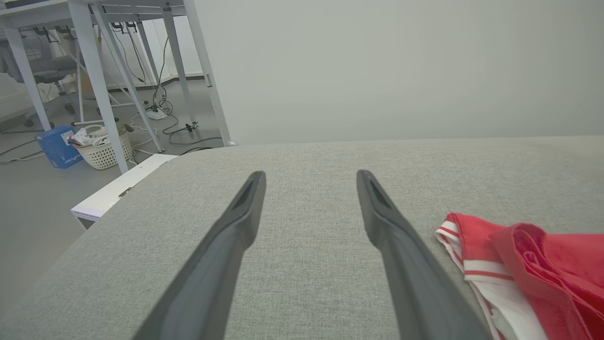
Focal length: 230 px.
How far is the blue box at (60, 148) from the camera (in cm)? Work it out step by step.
Physical span ≈ 22.7 cm
Edge pixels: (52, 129), (68, 166)
Span in pixels = √((68 - 52)² + (166 - 129)²) = 40 px
Distance = focal length × physical span / span in pixels = 230 × 22.7 / 40 = 130.5 cm
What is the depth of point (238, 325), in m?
0.186
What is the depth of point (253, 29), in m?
0.561
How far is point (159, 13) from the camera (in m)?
1.350
